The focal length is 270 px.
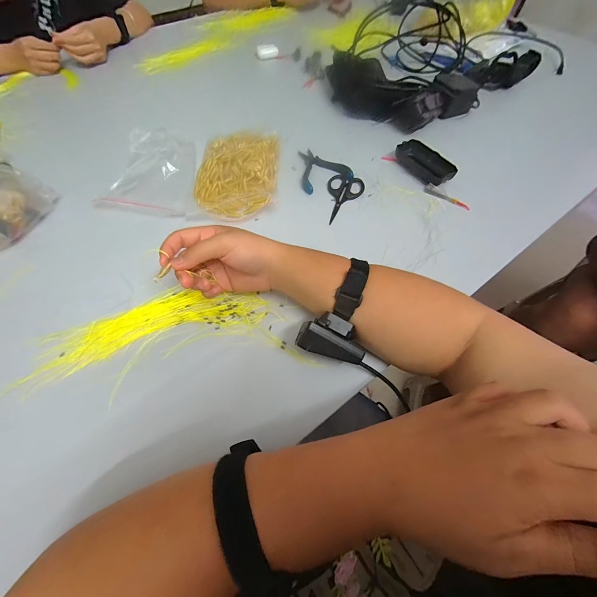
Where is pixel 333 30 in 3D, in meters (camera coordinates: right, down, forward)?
(0.093, -0.712, 0.721)

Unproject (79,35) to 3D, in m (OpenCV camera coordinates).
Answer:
(-0.524, -0.629, 0.648)

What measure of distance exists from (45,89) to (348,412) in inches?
38.76

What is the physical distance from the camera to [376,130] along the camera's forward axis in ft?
1.895

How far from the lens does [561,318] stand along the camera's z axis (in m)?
0.533

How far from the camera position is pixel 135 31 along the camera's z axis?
79.6 centimetres

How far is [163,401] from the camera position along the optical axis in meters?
0.303

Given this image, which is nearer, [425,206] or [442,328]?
[442,328]

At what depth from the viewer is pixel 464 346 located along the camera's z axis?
262 millimetres

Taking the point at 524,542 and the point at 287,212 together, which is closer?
the point at 524,542

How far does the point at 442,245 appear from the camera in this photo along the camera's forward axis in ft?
1.323

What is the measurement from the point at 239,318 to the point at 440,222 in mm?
342

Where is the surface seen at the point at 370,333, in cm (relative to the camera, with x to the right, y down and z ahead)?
(7.6, 3.7, 28.7)

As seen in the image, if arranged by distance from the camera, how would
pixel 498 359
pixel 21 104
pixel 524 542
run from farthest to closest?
1. pixel 21 104
2. pixel 498 359
3. pixel 524 542

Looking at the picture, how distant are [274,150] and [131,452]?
1.652 ft

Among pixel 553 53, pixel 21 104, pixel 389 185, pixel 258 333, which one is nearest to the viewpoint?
pixel 258 333

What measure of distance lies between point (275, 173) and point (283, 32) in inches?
23.63

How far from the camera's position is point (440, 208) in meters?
0.443

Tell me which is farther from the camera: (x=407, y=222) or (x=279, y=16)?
(x=279, y=16)

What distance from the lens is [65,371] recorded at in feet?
1.026

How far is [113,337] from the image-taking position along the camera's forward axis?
33.5cm

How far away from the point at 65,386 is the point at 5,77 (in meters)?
0.870

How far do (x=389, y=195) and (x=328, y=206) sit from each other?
0.375 ft
